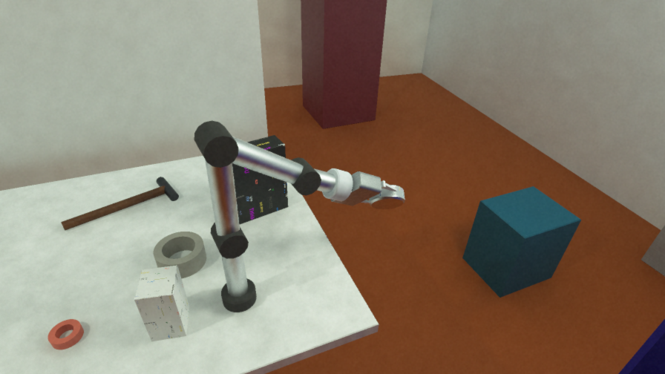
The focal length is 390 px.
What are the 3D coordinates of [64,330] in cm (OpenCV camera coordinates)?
(-54.5, 29.2, 79.1)

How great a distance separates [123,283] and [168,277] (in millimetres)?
230

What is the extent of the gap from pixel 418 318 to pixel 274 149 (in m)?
1.06

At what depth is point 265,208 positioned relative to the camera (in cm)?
109.6

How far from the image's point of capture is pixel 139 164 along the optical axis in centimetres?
139.6

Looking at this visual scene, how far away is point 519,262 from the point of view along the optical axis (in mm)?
1637

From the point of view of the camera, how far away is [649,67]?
208.9cm

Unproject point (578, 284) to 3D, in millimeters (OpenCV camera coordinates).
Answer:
(1162, 461, 1834)

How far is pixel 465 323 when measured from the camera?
64.61 inches

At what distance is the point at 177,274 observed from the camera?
769mm

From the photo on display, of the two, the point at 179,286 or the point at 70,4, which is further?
the point at 70,4

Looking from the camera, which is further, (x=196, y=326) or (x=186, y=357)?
(x=196, y=326)

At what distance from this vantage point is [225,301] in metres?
0.83

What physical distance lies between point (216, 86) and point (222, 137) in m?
0.82

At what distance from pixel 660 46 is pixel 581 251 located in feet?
3.77

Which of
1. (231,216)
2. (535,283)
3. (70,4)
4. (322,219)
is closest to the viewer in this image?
(231,216)

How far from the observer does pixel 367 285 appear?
70.75 inches
